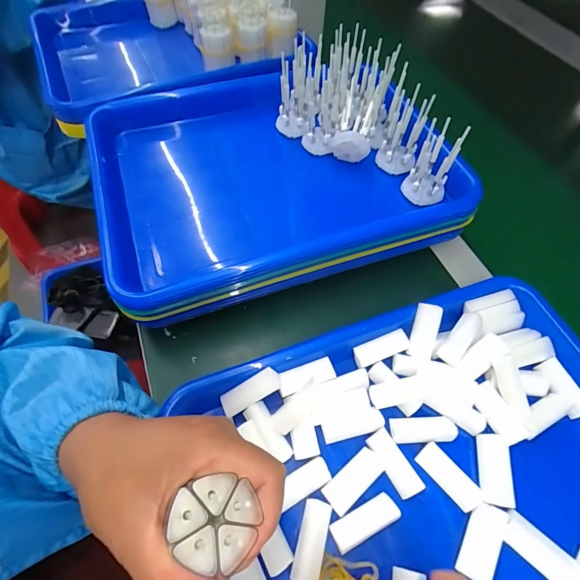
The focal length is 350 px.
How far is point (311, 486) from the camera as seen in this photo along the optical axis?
25.0 cm

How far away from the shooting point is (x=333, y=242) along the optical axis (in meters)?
0.284

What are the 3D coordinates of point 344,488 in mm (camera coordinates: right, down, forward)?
(38, 140, 250)

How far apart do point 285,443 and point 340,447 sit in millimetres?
41

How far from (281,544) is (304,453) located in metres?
0.057

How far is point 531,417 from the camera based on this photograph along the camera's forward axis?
0.266 meters

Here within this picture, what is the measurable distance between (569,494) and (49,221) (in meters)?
1.647

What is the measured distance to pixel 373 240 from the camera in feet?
0.970

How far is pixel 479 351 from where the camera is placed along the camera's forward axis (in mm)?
289

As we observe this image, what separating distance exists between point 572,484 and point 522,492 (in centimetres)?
3.6

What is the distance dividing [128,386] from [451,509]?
241 millimetres

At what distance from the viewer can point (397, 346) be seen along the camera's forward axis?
0.970 feet

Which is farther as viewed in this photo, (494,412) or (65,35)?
(65,35)

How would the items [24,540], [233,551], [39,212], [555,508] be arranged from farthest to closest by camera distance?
[39,212] > [555,508] > [24,540] > [233,551]

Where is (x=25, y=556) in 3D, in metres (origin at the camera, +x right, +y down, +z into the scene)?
(-0.144, 0.145, 0.192)

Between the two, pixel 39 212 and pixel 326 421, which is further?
pixel 39 212

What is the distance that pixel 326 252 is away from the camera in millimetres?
289

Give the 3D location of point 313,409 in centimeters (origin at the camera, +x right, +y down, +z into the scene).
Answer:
(1.8, 8.9, 26.3)

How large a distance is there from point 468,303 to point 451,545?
0.180m

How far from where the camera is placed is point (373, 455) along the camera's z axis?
26.0 cm

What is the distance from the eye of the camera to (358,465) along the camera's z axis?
0.257 meters

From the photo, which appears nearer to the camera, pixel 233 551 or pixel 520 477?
pixel 233 551

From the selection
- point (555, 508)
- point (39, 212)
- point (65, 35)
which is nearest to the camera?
point (555, 508)
